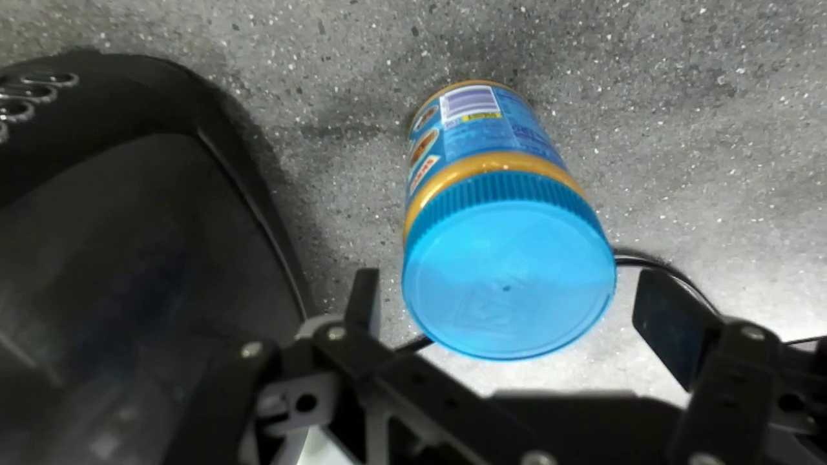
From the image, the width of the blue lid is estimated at 6.9 centimeters.
